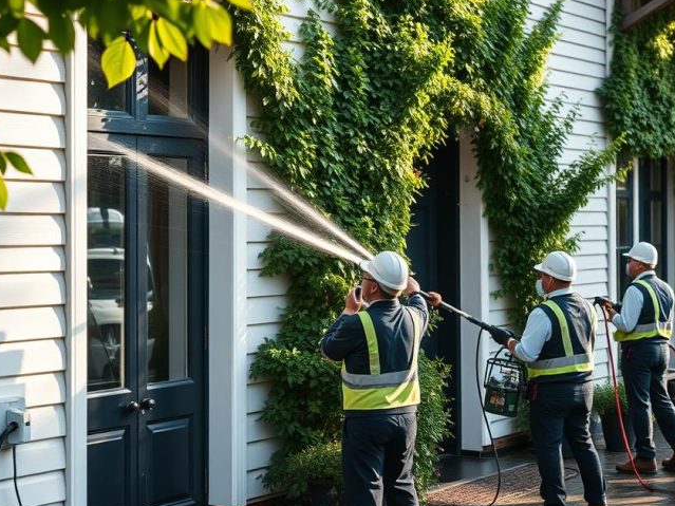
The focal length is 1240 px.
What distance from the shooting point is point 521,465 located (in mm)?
11822

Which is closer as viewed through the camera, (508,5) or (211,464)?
(211,464)

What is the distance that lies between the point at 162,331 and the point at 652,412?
5.64m

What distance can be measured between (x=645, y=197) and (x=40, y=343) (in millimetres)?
10794

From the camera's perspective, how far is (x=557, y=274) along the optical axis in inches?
369

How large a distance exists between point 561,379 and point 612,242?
582cm

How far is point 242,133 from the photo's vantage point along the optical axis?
28.6 feet

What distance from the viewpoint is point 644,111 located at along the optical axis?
14.8m

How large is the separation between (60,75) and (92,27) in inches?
170

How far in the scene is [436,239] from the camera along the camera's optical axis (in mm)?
12372

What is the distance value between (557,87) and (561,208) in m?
1.74

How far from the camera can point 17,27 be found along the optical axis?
2.85m

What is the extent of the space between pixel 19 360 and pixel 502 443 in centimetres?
662

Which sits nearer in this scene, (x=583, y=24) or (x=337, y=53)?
(x=337, y=53)

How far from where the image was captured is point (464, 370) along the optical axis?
12248 mm

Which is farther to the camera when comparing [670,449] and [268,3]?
[670,449]

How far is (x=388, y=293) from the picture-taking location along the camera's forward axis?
295 inches

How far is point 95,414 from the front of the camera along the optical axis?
776cm

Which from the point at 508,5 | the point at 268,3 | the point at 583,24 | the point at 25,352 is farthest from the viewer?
the point at 583,24

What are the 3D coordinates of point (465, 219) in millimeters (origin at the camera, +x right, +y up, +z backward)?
(1242, 330, -12207)

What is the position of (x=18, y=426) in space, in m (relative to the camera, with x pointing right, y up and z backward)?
(-1.76, -0.96, -6.77)

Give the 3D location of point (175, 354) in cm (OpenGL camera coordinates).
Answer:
(-113, -71, -863)

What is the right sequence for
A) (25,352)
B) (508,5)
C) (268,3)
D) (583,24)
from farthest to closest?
(583,24)
(508,5)
(268,3)
(25,352)
